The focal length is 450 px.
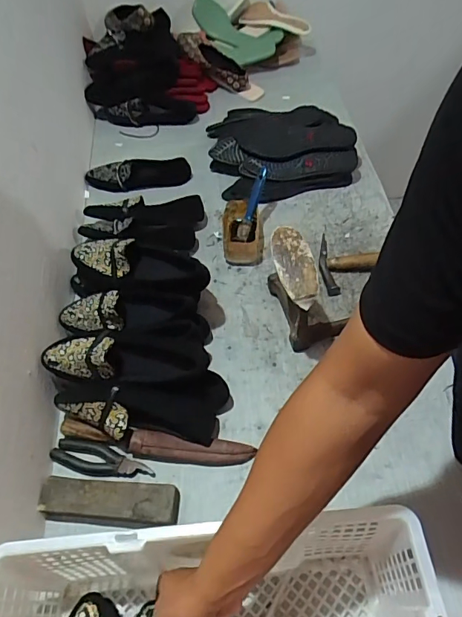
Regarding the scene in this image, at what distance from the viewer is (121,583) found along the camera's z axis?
604 millimetres

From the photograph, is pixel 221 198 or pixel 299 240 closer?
pixel 299 240

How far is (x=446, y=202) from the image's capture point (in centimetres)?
26.3

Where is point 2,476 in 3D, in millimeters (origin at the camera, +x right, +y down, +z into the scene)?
(-289, 213, 566)

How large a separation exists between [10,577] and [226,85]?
3.835 ft

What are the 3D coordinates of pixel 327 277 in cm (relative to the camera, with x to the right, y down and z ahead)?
(18.4, -5.8, 84.8)

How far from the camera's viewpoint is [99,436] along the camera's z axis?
0.706 meters

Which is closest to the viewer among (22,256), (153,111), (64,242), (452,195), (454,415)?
(452,195)

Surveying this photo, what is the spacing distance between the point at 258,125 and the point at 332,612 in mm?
967

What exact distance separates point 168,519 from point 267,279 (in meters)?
0.446

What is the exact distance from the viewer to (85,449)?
713 millimetres

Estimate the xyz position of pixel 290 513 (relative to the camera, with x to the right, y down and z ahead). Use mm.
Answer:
(56, 193, 422)

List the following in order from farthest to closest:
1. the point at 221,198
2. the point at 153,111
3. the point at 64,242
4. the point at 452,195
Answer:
the point at 153,111 > the point at 221,198 > the point at 64,242 > the point at 452,195

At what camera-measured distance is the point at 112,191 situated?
1054 millimetres

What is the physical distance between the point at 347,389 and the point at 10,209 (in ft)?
1.927

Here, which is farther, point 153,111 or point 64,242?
point 153,111

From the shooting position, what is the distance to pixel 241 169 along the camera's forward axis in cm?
100.9

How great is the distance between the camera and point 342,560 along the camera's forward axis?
23.74 inches

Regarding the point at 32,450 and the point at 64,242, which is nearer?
the point at 32,450

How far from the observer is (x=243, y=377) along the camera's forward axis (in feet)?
2.531

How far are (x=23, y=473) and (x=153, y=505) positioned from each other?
0.603 feet

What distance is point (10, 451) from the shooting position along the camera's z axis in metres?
0.594

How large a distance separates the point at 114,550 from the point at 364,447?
29.6 centimetres
